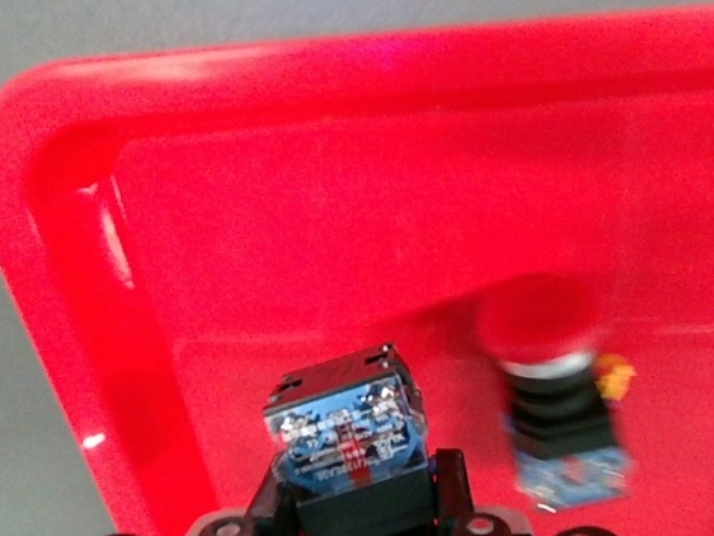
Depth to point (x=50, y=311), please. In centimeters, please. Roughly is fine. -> 17 cm
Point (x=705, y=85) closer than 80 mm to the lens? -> nope
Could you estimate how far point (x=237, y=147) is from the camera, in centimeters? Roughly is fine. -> 17 cm
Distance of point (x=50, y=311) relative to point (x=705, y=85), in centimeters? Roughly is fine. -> 19 cm
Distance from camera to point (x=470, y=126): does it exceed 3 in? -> yep
